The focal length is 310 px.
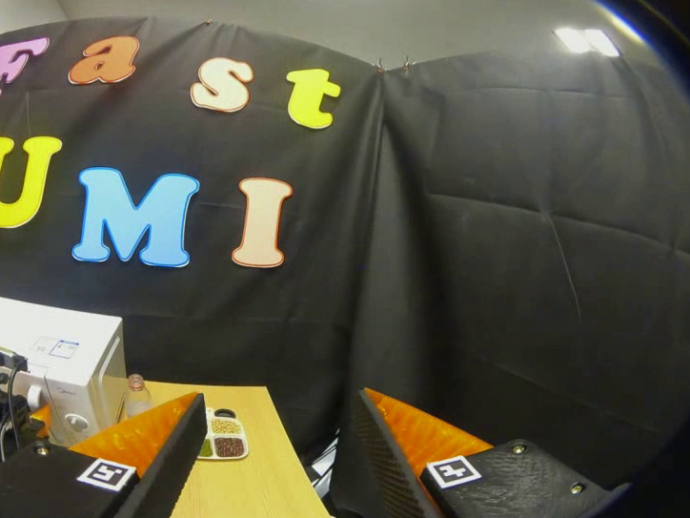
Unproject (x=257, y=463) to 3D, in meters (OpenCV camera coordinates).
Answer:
(-0.156, 0.489, 0.489)

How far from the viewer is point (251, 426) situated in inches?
23.95

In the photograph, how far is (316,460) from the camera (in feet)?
3.51

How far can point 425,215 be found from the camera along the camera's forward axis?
2.484ft

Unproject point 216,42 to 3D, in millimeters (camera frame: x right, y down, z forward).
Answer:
(-348, -797, 675)

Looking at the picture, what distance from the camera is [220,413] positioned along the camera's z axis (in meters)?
0.61

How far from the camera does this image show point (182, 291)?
77.0 centimetres

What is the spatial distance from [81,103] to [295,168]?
0.70 metres

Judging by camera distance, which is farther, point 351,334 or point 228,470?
point 351,334

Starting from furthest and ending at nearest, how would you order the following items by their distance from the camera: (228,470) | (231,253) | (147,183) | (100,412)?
1. (231,253)
2. (147,183)
3. (228,470)
4. (100,412)

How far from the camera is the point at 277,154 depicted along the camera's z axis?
2.829 feet

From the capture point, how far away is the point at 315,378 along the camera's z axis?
1.04 metres

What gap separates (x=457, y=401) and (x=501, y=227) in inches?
17.77

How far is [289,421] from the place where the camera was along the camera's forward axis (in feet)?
3.31

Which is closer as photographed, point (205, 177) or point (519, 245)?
point (519, 245)

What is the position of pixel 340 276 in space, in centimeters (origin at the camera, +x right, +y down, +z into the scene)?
(-1.3, 6.4, 100.6)

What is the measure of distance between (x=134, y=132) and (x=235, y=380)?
3.055ft

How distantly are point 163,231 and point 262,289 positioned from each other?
0.36 metres

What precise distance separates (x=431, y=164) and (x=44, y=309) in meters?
1.04

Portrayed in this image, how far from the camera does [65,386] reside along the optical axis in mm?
279

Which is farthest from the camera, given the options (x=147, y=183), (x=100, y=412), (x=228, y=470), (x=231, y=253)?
(x=231, y=253)

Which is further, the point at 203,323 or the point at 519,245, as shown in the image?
the point at 203,323

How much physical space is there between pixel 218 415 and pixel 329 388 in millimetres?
529
